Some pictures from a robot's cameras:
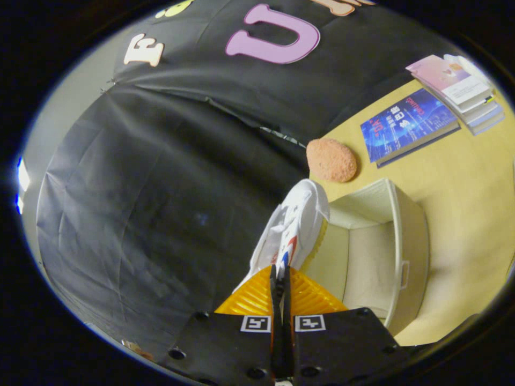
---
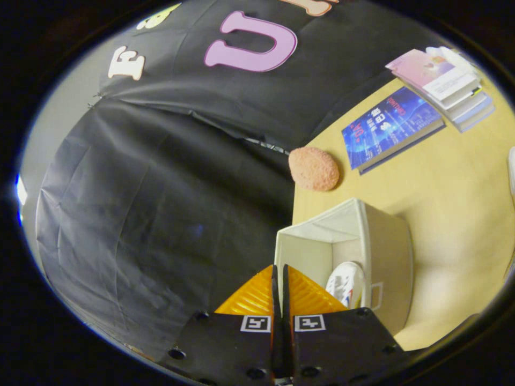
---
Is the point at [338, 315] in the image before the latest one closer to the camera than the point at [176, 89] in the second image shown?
Yes.

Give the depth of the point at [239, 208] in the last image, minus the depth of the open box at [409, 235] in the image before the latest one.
56.7 cm.

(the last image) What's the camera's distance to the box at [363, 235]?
Roughly 14.7 cm.

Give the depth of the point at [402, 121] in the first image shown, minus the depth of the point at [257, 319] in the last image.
22.1 cm.

